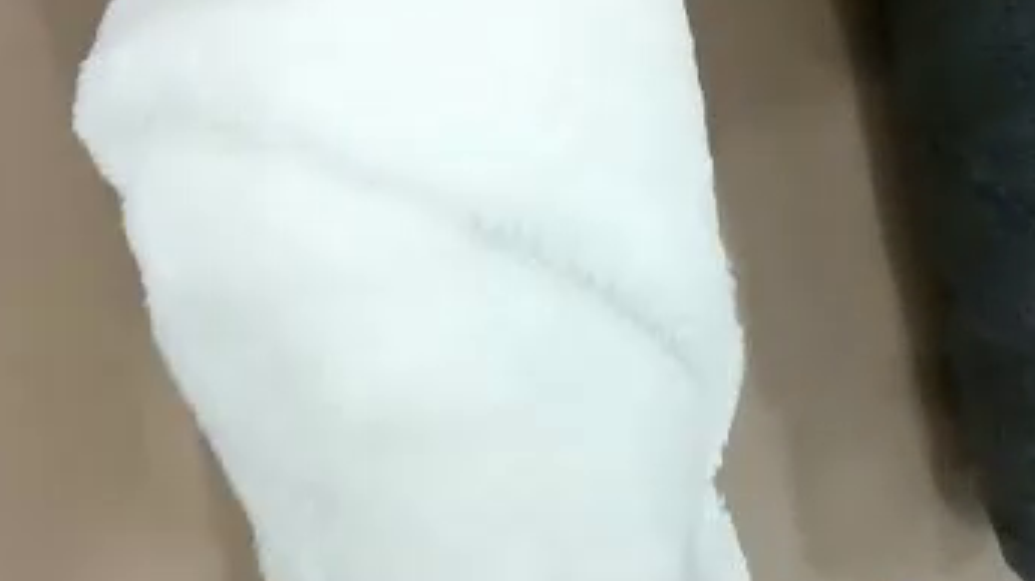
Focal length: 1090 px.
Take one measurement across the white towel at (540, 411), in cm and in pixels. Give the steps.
True span ≈ 7.0 cm
Edge pixels: (226, 463), (739, 379)
Span in the image = sqrt((739 - 226)^2 + (463 - 379)^2) = 520 px
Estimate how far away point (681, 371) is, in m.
0.140
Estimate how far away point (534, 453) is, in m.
0.132
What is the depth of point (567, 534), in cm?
13.7
